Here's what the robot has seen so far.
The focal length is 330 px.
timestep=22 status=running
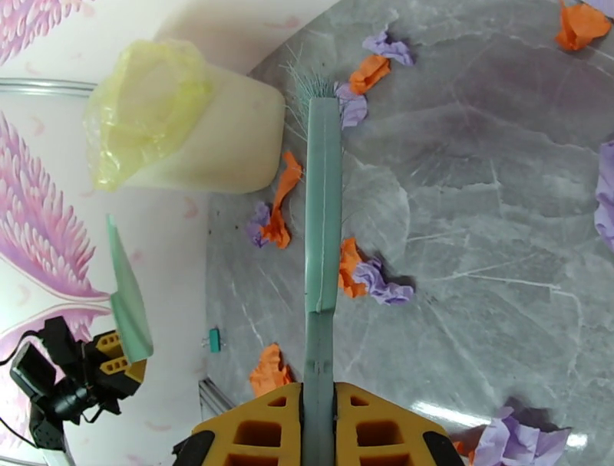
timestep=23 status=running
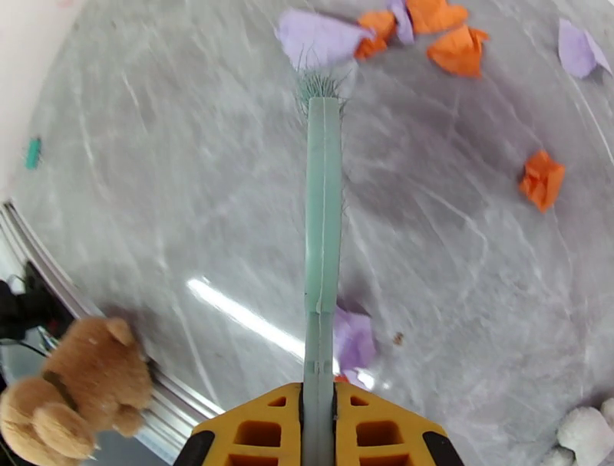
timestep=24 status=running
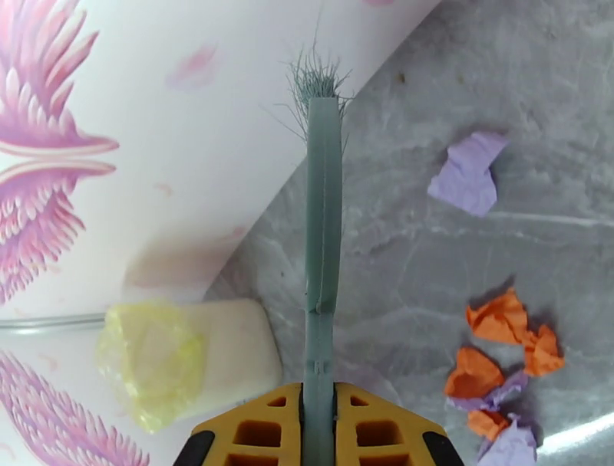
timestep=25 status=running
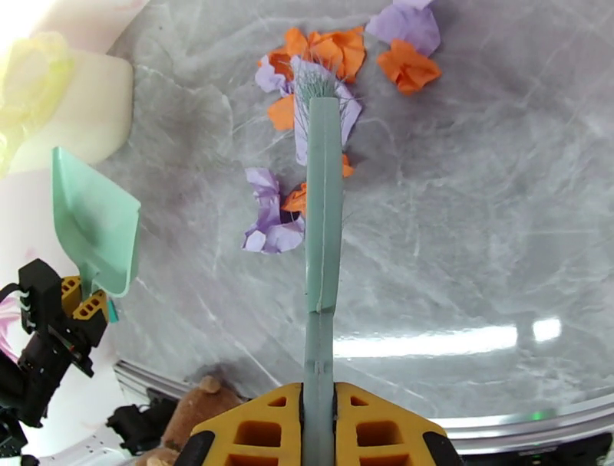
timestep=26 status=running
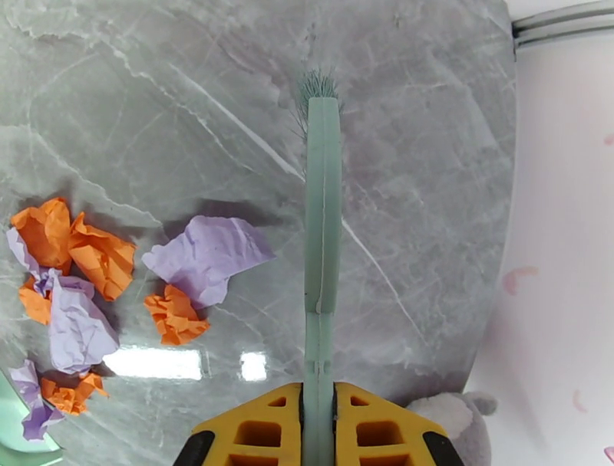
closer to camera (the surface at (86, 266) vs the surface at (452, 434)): The surface at (86, 266).
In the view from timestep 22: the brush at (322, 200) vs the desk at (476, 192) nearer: The brush.
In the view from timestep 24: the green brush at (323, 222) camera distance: 83 millimeters.
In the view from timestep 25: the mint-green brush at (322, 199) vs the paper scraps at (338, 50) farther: The paper scraps.
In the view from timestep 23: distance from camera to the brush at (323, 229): 85 millimeters.
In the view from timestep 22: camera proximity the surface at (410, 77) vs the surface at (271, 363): The surface at (410, 77).
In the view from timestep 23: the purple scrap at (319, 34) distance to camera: 266 millimeters.
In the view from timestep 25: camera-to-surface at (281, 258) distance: 327 millimeters.
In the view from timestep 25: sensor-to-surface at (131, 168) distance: 473 millimeters.
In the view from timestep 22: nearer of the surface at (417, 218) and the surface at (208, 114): The surface at (417, 218).
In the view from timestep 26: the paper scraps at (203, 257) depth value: 205 millimeters.
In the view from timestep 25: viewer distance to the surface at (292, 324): 332 millimeters.
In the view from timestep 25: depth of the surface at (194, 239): 398 millimeters.
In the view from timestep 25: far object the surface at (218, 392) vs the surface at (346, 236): The surface at (218, 392).
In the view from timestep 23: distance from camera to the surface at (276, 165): 282 millimeters.
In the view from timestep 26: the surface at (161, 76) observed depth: 186 millimeters.
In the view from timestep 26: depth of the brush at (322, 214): 84 millimeters.
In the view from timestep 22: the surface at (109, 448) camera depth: 581 millimeters.
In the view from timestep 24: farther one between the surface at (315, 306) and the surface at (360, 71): The surface at (360, 71).
